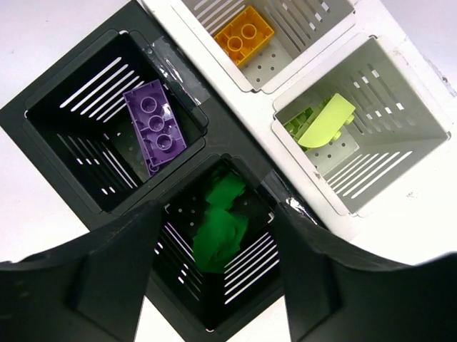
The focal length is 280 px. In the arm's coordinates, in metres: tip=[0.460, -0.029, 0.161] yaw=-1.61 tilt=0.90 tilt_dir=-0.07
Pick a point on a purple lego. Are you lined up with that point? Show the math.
Purple lego: pixel (161, 139)
Spot straight below the gripper: (214, 197)
Offset right in the image: about -0.044 m
Offset up in the image: about 0.047 m
Image right, in the arm's axes = (cos(yaw), sin(yaw)) = (cos(-1.61), sin(-1.61)) = (-0.039, -0.999)
Image up, in the arm's axes = (-sin(yaw), cos(yaw)) = (0.999, -0.039)
Move = offset right * image right + offset up * image up = -0.044 * (-0.039, -0.999) + 0.047 * (0.999, -0.039) = (0.049, 0.042) m
Goal = tip + move = (0.460, -0.029) + (0.049, 0.042) = (0.509, 0.013) m
Distance to move = sqrt(0.049^2 + 0.042^2) = 0.065 m
Lined up (within 0.02 m)? 0.065 >= 0.02, so no
